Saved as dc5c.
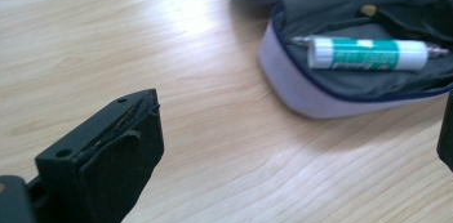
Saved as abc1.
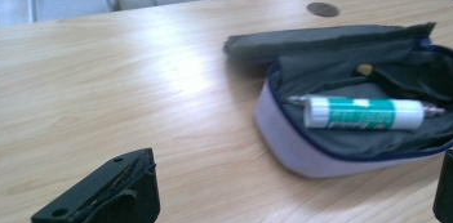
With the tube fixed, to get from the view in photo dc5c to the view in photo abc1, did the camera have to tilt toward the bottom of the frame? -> No
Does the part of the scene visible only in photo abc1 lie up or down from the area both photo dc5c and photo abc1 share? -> Up
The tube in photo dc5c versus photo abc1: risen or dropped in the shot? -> Risen
